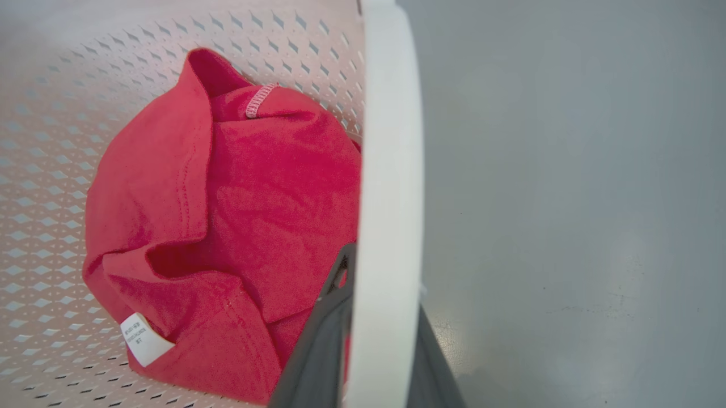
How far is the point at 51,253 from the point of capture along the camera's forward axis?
0.181 meters
